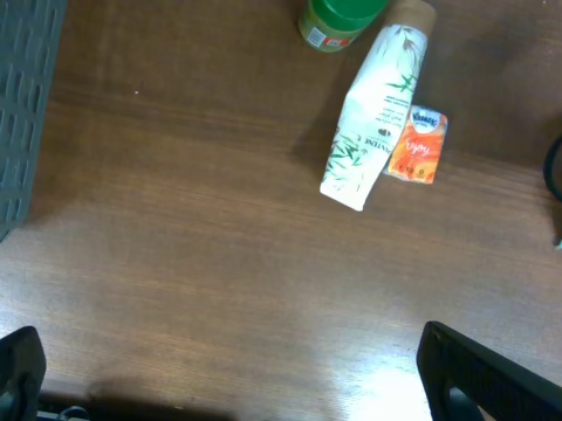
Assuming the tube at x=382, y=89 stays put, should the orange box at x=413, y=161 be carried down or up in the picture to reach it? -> up
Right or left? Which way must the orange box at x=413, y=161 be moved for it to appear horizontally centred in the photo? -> left
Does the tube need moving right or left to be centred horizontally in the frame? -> left
